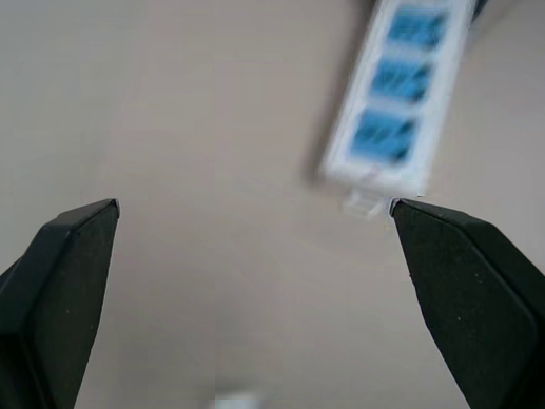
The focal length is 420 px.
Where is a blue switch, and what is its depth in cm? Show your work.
Pixel: (385, 137)
Edges: (356, 131), (413, 144)
Size in pixels = √((413 - 356)² + (144 - 131)²) = 58 px
True size ≈ 3.2 cm
Distance from the camera = focal length × true size / size in pixels = 420 × 3.2 / 58 = 23.2 cm
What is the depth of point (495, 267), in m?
0.067
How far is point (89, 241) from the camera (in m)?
0.081
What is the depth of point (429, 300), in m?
0.087
